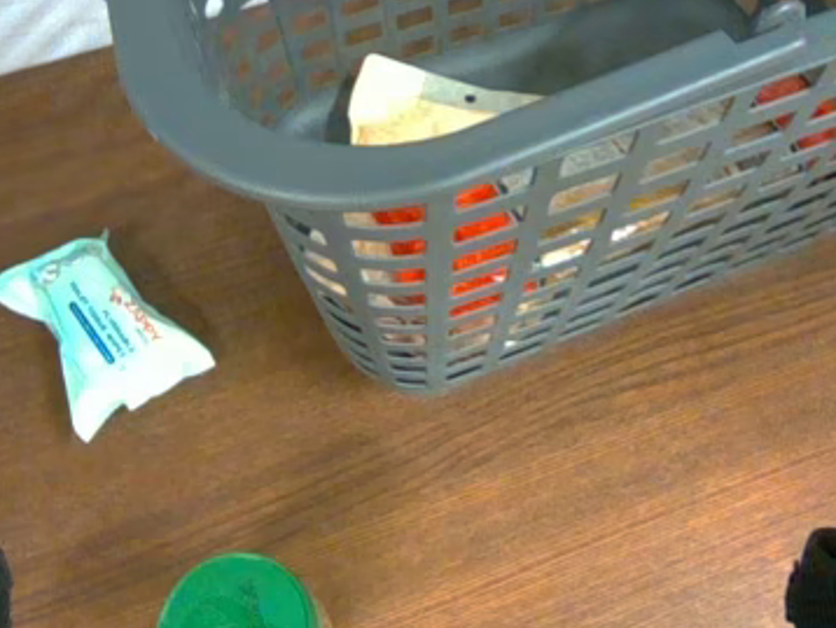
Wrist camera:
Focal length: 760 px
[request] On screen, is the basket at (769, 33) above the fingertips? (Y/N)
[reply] Y
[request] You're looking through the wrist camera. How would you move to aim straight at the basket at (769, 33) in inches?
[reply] Right by 3.7 inches and up by 1.9 inches
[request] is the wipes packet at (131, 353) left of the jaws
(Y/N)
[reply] Y
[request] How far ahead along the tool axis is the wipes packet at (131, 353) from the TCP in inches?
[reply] Approx. 12.3 inches
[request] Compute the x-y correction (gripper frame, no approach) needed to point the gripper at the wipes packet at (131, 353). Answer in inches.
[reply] Left by 6.8 inches and down by 5.8 inches
